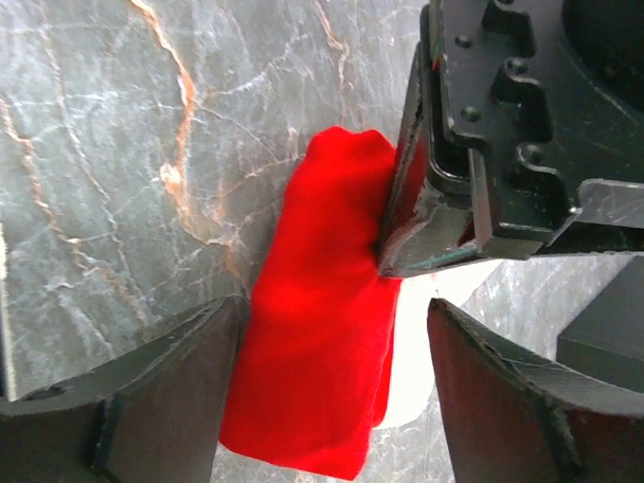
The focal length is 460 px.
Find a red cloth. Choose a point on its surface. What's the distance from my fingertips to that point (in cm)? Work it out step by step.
Where the fingertips would meet: at (329, 307), depth ≈ 15.0 cm
Red cloth: at (309, 380), depth ≈ 14.8 cm
Ahead = object depth - fingertip depth = 14.8 - 15.0 = -0.2 cm
Right of the fingertips ≈ -0.6 cm
Down from the fingertips ≈ 2.4 cm
Distance = sqrt(ahead^2 + right^2 + down^2) = sqrt((-0.2)^2 + (-0.6)^2 + 2.4^2) = 2.5 cm
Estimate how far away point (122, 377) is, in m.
0.08
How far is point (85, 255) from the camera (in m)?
0.12
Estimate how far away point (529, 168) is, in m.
0.07
